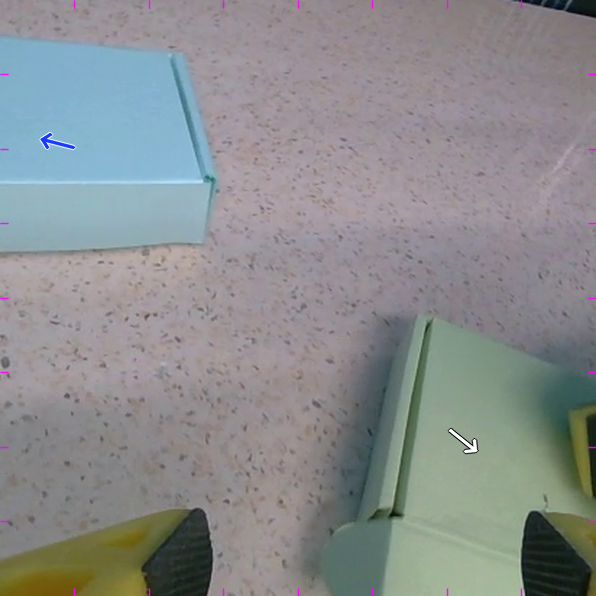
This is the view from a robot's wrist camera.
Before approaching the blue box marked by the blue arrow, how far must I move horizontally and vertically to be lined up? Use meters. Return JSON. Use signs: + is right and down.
{"right_m": -0.148, "down_m": -0.036}

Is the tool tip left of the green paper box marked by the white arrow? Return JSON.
{"result": true}

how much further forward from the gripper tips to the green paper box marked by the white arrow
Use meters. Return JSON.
{"result_m": 0.125}

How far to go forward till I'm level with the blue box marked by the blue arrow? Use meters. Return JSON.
{"result_m": 0.194}

